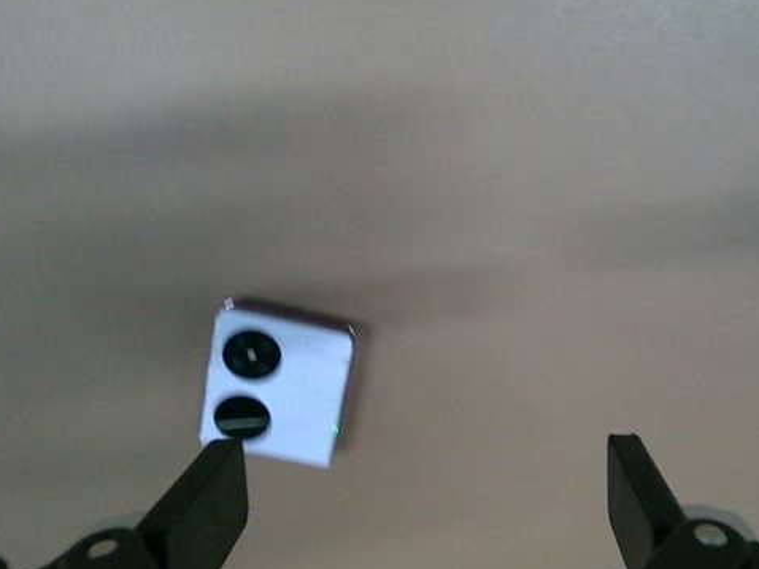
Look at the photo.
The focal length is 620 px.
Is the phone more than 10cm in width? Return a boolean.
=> false
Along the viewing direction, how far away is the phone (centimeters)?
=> 33.1cm
